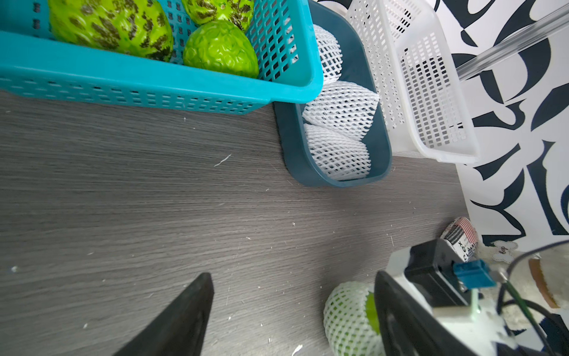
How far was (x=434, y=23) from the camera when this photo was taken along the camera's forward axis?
0.460 m

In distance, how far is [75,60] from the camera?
0.301 feet

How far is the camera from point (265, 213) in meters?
0.236

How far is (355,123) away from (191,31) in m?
0.236

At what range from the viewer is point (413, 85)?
483 millimetres

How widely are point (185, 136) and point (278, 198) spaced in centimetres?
12.4

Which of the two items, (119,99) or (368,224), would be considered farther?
(368,224)

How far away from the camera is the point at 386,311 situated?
8.3 centimetres

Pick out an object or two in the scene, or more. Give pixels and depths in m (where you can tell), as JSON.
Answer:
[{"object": "net", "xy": [348, 317]}, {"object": "dark blue tray", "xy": [295, 160], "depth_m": 0.234}]

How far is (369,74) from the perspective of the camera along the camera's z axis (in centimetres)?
31.3

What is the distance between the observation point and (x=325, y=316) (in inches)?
9.10

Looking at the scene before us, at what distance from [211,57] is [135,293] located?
197 millimetres

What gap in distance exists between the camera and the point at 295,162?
238 mm

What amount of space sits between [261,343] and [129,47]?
0.887 ft

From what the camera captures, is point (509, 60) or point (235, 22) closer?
point (235, 22)

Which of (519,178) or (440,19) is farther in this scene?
(519,178)

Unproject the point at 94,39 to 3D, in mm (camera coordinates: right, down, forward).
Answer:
(-136, -85, 137)

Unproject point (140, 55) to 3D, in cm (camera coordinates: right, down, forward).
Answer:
(-11.8, -8.5, 15.6)
